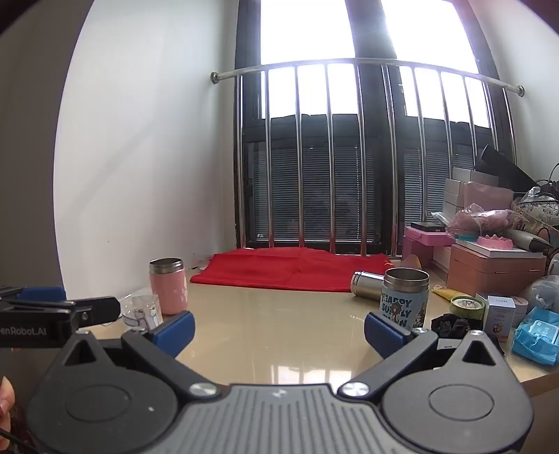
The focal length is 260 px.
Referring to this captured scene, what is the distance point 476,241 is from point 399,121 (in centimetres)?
65.7

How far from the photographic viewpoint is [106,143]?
20.32 inches

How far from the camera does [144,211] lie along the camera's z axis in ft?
2.296

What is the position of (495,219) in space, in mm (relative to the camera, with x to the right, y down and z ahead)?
(565, -90, 503)

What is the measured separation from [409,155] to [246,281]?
2.764 feet

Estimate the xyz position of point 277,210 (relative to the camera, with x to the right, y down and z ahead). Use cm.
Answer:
(-1.1, -18.8, 112.9)

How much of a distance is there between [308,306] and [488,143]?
43.64 inches

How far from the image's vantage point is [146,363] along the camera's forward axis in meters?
0.065

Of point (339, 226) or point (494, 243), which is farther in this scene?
point (339, 226)

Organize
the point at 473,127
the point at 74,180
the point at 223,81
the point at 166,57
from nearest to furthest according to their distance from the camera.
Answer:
the point at 74,180 → the point at 166,57 → the point at 473,127 → the point at 223,81

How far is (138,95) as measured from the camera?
590mm

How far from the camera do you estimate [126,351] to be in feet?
0.242

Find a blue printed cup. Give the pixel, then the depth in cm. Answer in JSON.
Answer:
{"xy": [406, 297], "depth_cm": 35.4}

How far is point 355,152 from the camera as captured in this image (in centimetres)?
100.8

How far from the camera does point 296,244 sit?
112.9cm

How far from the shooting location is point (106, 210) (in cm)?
54.9

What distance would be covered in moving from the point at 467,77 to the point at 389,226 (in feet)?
2.787

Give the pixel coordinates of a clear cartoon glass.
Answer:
[141,312]

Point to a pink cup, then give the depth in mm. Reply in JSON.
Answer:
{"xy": [168, 285], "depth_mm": 505}

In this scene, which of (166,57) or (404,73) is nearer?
(166,57)
